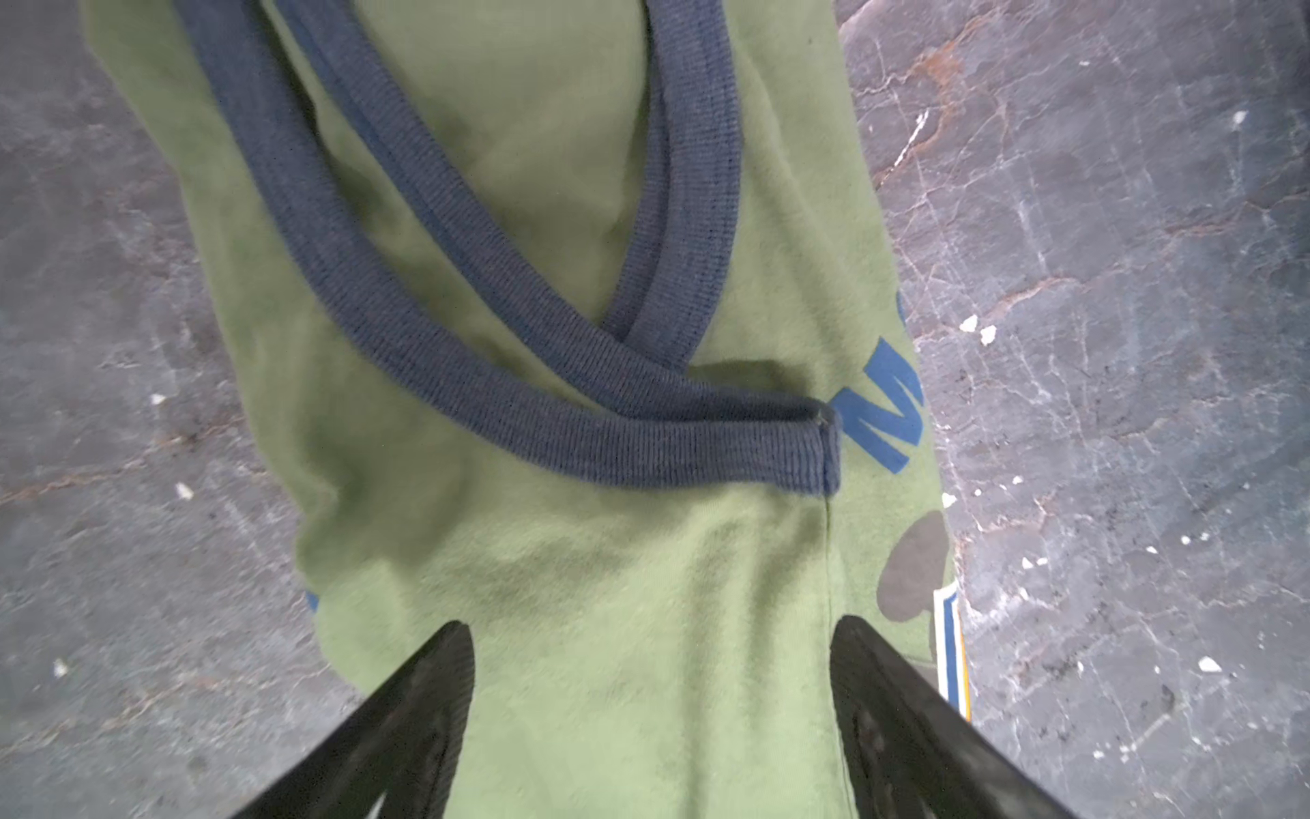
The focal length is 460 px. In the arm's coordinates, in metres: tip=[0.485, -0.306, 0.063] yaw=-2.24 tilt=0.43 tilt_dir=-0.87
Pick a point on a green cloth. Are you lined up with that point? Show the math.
Green cloth: at (648, 609)
Going straight down, the gripper lands at: (639, 587)
Offset right in the picture ≈ 0.002 m
Offset up in the picture ≈ -0.006 m
Picture right, in the arm's axes = (cos(yaw), sin(yaw)) = (cos(-2.24), sin(-2.24)) = (-0.620, -0.784)
Picture up, in the arm's axes = (-sin(yaw), cos(yaw)) = (0.784, -0.620)
Move = offset right × picture right + offset up × picture up = 0.002 × (-0.620, -0.784) + (-0.006) × (0.784, -0.620) = (-0.006, 0.002) m
New position = tip + move = (0.485, -0.306) + (-0.006, 0.002) = (0.479, -0.304) m
Distance to move = √((-0.006)² + 0.002²) = 0.006 m
Lined up (within 0.02 m)? 0.006 < 0.02, so yes
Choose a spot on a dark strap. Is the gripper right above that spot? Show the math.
Dark strap: at (688, 433)
Going straight down, the gripper lands at: (639, 587)
Offset right in the picture ≈ 0.013 m
Offset up in the picture ≈ 0.040 m
Picture right, in the arm's axes = (cos(yaw), sin(yaw)) = (cos(-2.24), sin(-2.24)) = (-0.620, -0.784)
Picture up, in the arm's axes = (-sin(yaw), cos(yaw)) = (0.784, -0.620)
Move = offset right × picture right + offset up × picture up = 0.013 × (-0.620, -0.784) + 0.040 × (0.784, -0.620) = (0.023, -0.035) m
New position = tip + move = (0.485, -0.306) + (0.023, -0.035) = (0.508, -0.341) m
Distance to move = √(0.023² + (-0.035)²) = 0.042 m
Lined up (within 0.02 m)? 0.042 ≥ 0.02, so no
